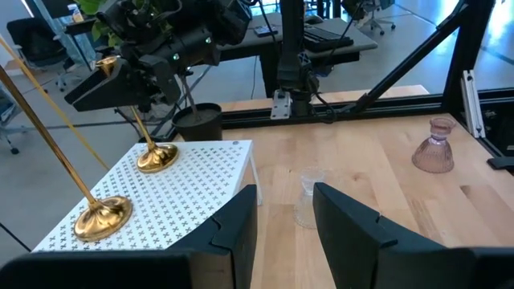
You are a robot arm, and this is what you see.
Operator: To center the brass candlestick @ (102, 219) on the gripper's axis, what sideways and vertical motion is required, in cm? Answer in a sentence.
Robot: Shift 19.4 cm left and 12.7 cm down.
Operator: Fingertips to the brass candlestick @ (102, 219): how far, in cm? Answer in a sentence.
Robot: That's about 28.0 cm.
